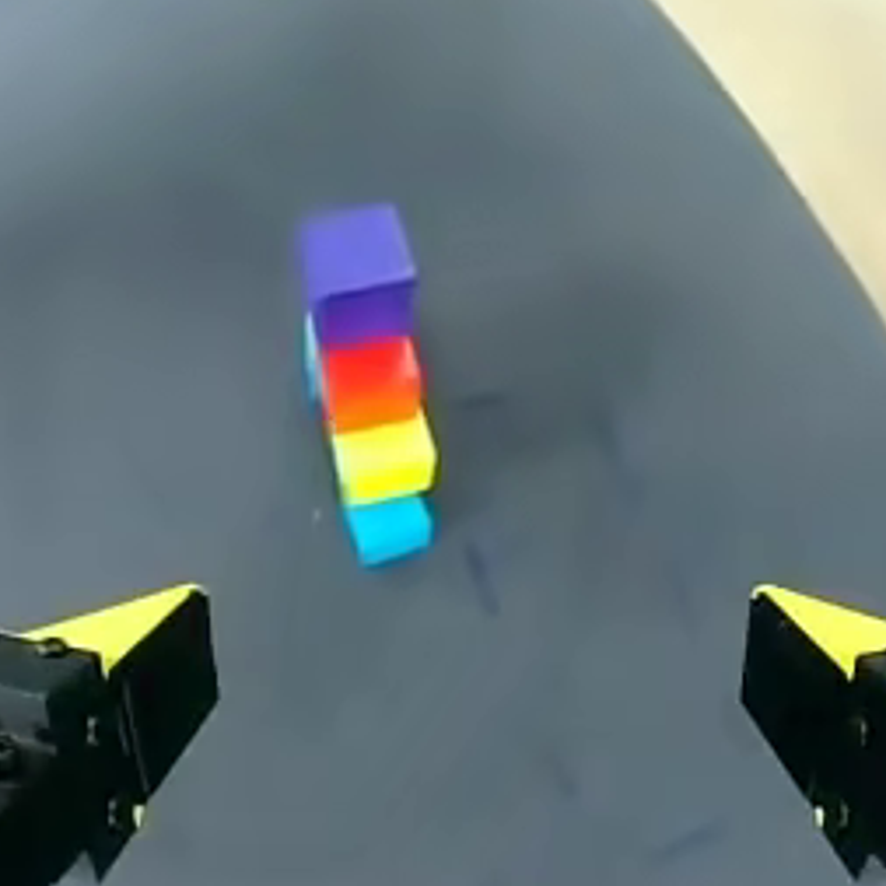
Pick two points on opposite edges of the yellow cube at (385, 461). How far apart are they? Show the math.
Physical size ≈ 3.3 cm
Endpoints: (337, 474), (432, 450)
Size in pixels = √((432 - 337)² + (474 - 450)²) = 98 px
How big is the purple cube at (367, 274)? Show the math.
Physical size ≈ 3.4 cm
Endpoints: (307, 283), (414, 267)
Size in pixels = √((414 - 307)² + (283 - 267)²) = 108 px
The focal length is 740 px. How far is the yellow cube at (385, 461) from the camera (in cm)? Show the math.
Distance from the camera = focal length × physical size / size in pixels = 740 × 3.3 / 98 = 24.9 cm
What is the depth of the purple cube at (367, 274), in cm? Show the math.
Distance from the camera = focal length × physical size / size in pixels = 740 × 3.4 / 108 = 23.3 cm
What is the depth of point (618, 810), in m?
0.265
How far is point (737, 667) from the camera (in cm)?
30.6
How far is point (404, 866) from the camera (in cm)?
24.0
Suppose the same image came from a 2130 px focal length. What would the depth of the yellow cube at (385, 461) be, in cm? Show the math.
Distance from the camera = focal length × physical size / size in pixels = 2130 × 3.3 / 98 = 71.7 cm
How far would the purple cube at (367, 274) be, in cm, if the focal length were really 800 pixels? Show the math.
Distance from the camera = focal length × physical size / size in pixels = 800 × 3.4 / 108 = 25.2 cm
